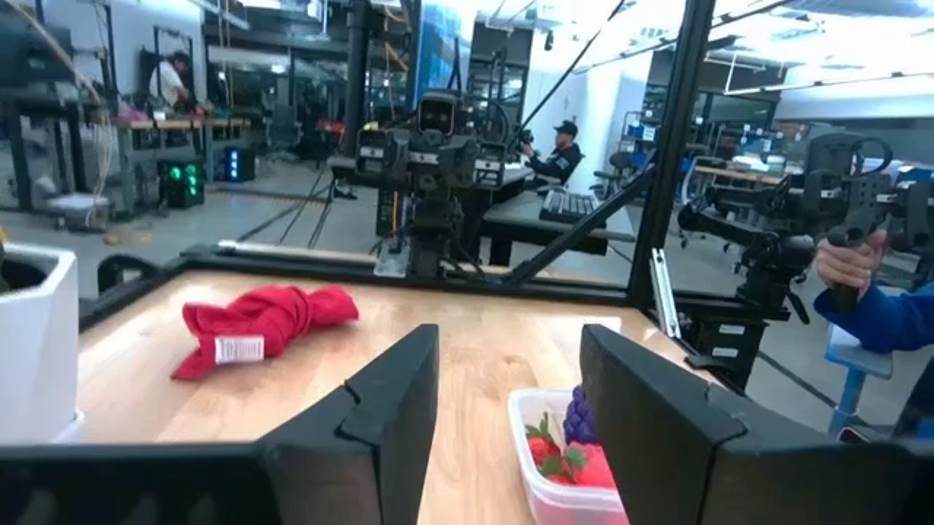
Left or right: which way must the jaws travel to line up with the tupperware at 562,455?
Easy: right.
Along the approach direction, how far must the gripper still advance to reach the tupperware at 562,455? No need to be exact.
Roughly 7 in ahead of the tips.
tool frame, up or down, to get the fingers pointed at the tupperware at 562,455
Move down.
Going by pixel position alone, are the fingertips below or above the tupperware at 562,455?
In the photo, the fingertips are above the tupperware at 562,455.
